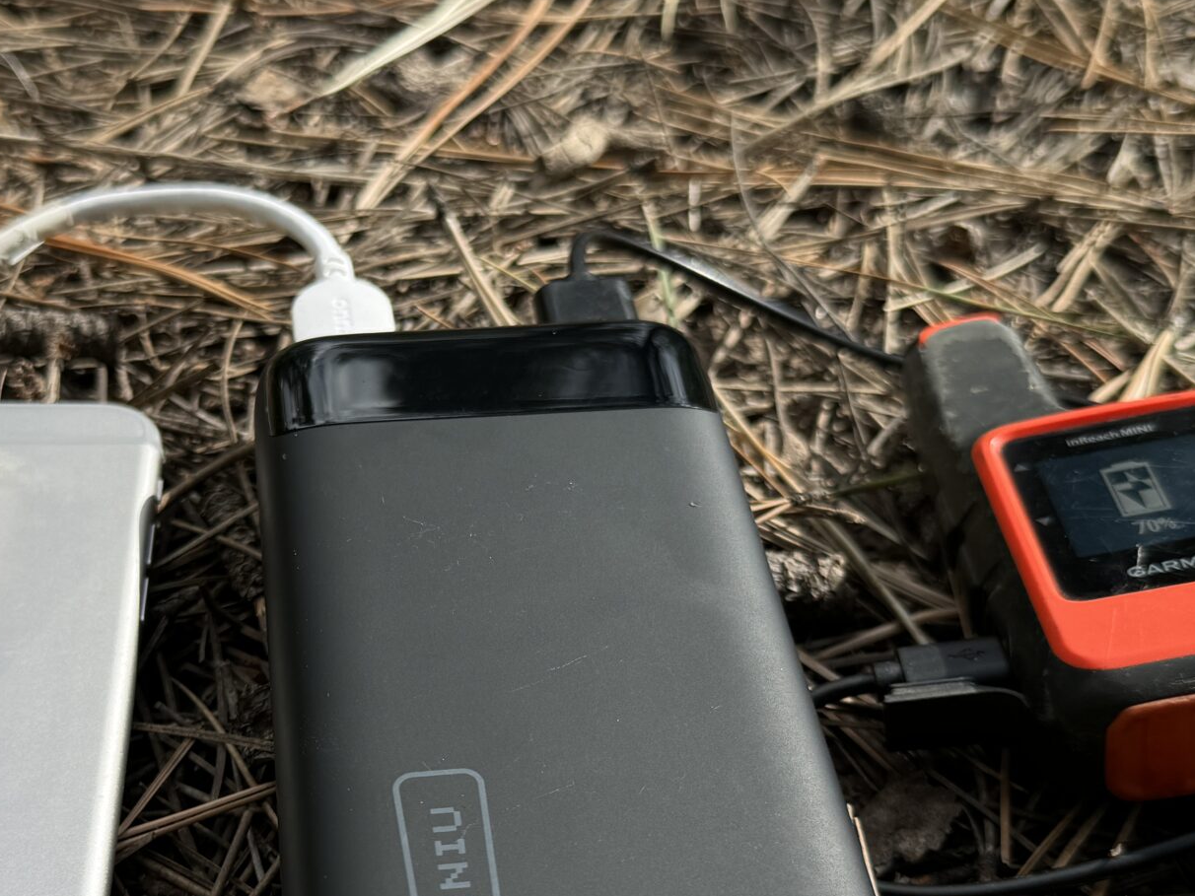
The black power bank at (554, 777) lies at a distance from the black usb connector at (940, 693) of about 0.07 m.
